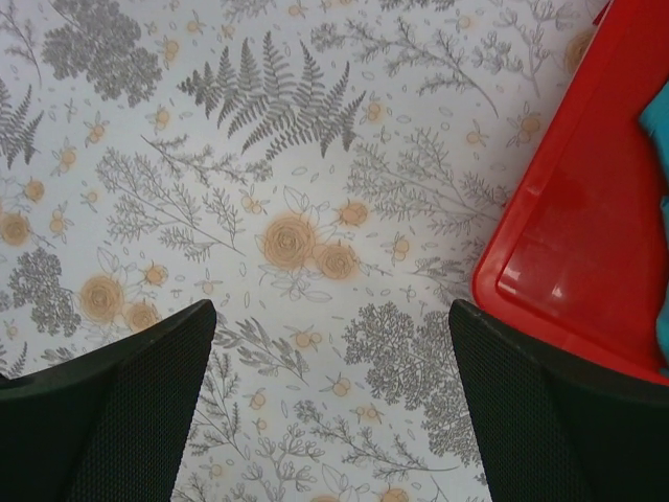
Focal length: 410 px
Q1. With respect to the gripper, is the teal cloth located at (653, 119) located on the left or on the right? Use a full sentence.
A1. To center on the teal cloth, the arm must translate right.

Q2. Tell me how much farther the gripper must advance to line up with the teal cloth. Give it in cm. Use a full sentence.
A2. The approach depth from the fingertips to the teal cloth is about 16.3cm.

